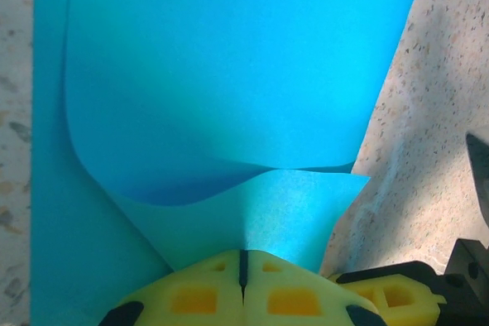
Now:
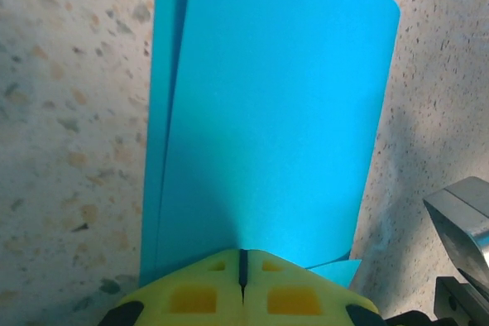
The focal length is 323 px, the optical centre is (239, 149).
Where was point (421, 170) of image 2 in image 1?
[448, 100]
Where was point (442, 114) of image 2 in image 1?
[486, 36]
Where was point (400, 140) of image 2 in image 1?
[434, 46]
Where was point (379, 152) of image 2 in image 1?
[407, 50]
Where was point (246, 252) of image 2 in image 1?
on the gripper
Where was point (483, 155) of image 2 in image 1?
out of view
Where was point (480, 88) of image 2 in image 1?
out of view
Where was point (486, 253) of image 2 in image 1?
out of view
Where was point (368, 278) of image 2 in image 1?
[366, 211]
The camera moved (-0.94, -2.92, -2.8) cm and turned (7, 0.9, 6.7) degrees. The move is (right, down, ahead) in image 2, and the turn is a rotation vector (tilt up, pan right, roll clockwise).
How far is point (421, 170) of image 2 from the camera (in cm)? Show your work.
Same point in image 1: (448, 100)
Lens distortion: small
Corrected for the turn = (448, 100) rotated by (-7, -0.9, -6.7) degrees = (433, 117)
Parallax in y = 117 - 170 = -53 px
Pixels from centre = 117 - 149 = -32 px
Depth = (focal length × move down - pixels from centre × move ahead) / parallax = (323 × (-2.92) - (-32) × (-2.8)) / (-53) = (-943.16 - 89.6) / (-53) = -1032.76 / (-53) = 19.5 cm
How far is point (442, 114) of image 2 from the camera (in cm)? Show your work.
Same point in image 1: (486, 36)
Lens distortion: small
Corrected for the turn = (486, 36) rotated by (-7, -0.9, -6.7) degrees = (457, 54)
Parallax in y = 54 - 114 = -60 px
Pixels from centre = 54 - 149 = -95 px
Depth = (focal length × move down - pixels from centre × move ahead) / parallax = (323 × (-2.92) - (-95) × (-2.8)) / (-60) = (-943.16 - 266) / (-60) = -1209.16 / (-60) = 20.2 cm
